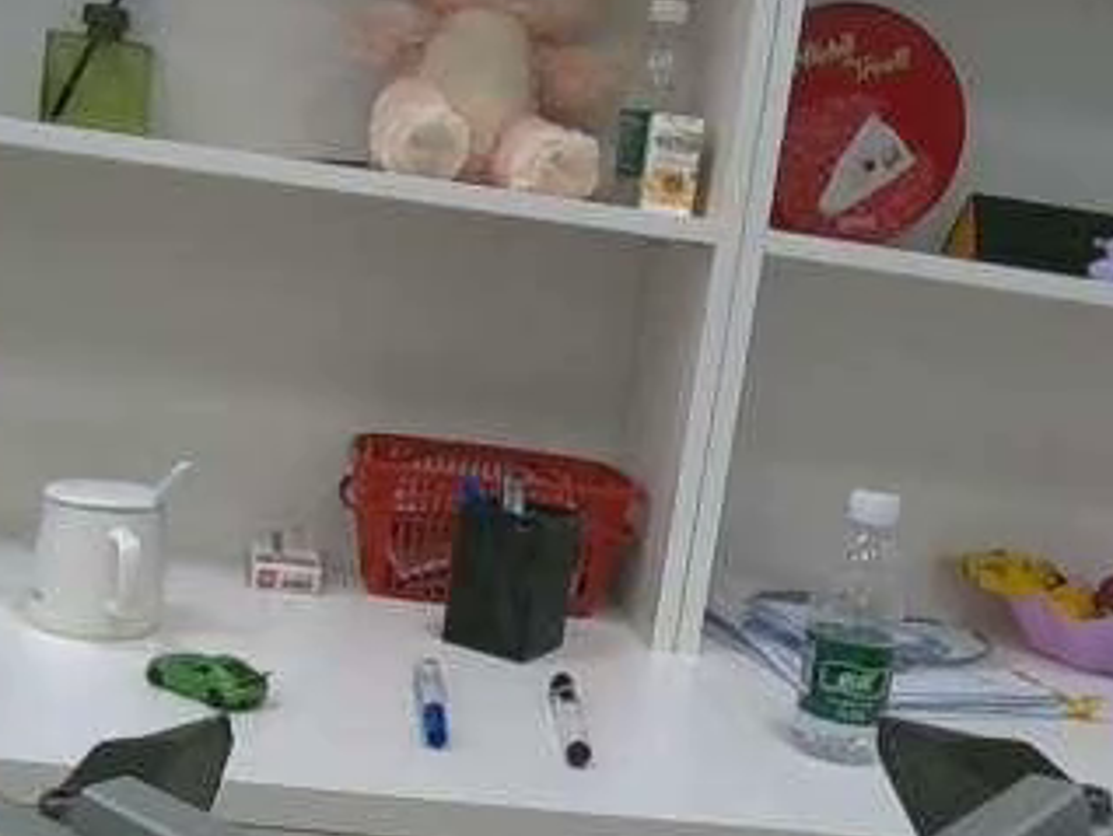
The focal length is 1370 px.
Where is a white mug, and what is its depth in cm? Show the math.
Location: (99, 557)
Endpoints: (90, 639), (113, 483)
Size in pixels = √((113 − 90)² + (639 − 483)²) = 158 px
Real size ≈ 10.6 cm
Distance from the camera = focal length × real size ÷ size in pixels = 1370 × 10.6 ÷ 158 = 91.9 cm
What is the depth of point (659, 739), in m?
0.898
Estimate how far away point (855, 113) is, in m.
1.217
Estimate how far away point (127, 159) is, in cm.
97.4
